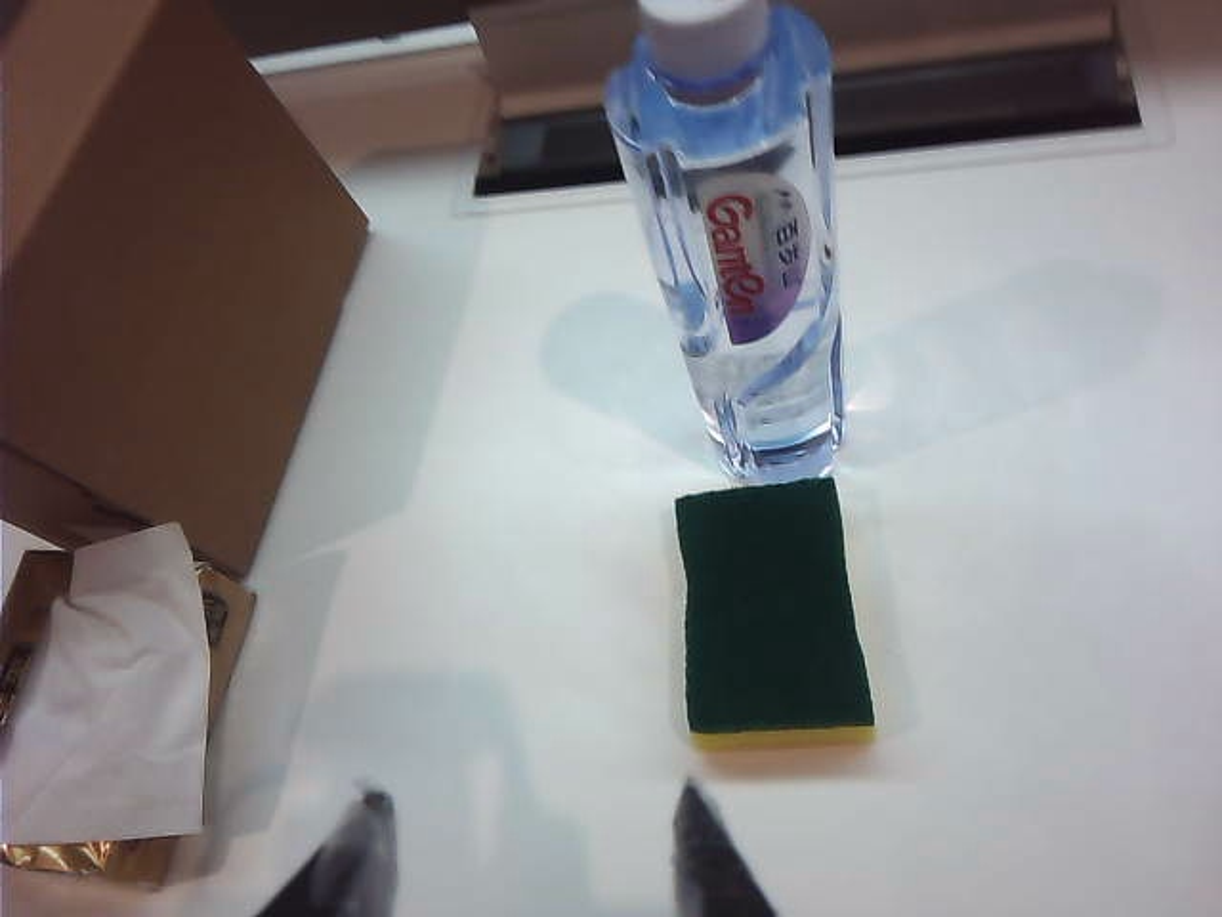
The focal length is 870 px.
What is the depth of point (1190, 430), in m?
0.366
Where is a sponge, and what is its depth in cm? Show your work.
Position in the image: (772, 608)
Edge pixels: (766, 486), (780, 744)
Size in the image = sqrt((780 - 766)^2 + (744 - 486)^2) = 258 px
Actual size: about 10.3 cm
Distance = focal length * actual size / size in the image = 870 * 10.3 / 258 = 34.7 cm
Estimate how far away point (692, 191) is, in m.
0.235
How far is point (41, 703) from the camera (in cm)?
36.6
